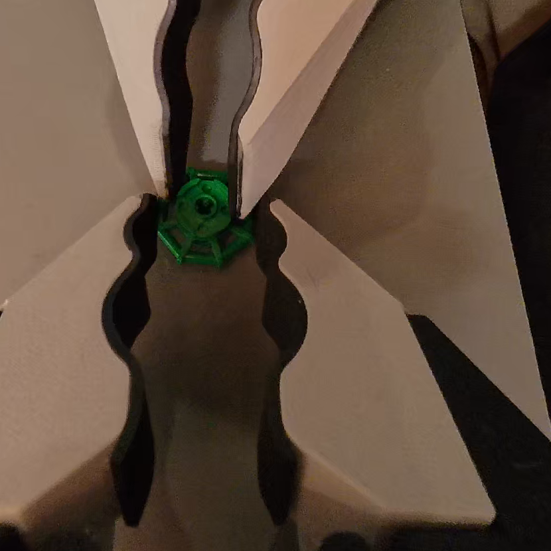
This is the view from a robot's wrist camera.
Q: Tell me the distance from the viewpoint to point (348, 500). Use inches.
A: About 2.7 in from the camera.
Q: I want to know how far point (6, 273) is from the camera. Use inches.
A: 5.6 in.
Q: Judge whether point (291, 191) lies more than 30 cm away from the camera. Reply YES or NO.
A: NO
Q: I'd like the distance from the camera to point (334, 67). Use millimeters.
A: That's 116 mm.
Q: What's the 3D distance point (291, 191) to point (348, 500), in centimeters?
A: Roughly 10.4 cm in a straight line.
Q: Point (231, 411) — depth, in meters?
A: It's about 0.144 m away.
